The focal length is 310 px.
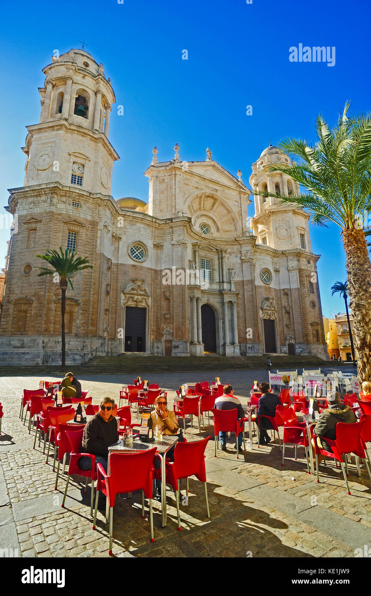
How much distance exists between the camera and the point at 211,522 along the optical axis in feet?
11.9

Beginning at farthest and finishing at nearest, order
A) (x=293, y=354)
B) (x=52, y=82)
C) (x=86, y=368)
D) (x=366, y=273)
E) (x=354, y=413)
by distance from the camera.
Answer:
(x=293, y=354) → (x=52, y=82) → (x=86, y=368) → (x=366, y=273) → (x=354, y=413)

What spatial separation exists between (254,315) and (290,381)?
24.4 metres

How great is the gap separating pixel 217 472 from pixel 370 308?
24.9 ft

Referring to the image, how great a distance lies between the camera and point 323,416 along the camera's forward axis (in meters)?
5.03

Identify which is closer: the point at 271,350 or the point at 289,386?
the point at 289,386

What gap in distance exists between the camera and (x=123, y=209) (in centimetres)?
3105

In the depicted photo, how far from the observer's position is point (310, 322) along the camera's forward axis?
3922 cm

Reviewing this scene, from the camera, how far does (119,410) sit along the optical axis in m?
6.29

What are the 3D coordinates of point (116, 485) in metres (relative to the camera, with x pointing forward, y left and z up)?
(3.35, 0.76, -2.06)

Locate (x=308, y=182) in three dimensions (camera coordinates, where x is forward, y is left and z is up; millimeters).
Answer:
(11219, -4535, 4236)

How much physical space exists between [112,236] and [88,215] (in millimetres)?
3322

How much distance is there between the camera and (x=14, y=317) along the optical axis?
24.4m

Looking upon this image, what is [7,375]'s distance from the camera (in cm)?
1964

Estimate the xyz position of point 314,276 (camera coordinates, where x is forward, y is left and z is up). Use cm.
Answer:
(4166, -1766, 290)

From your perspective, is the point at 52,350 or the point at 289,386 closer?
the point at 289,386

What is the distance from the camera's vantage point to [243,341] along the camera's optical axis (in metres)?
35.9

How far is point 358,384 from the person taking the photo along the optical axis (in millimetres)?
10617

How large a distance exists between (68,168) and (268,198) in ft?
90.1

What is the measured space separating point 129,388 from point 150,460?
638 centimetres

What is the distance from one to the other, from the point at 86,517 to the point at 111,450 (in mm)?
790

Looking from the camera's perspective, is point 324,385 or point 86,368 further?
point 86,368

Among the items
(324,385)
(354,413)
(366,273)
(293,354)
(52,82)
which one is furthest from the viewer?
(293,354)
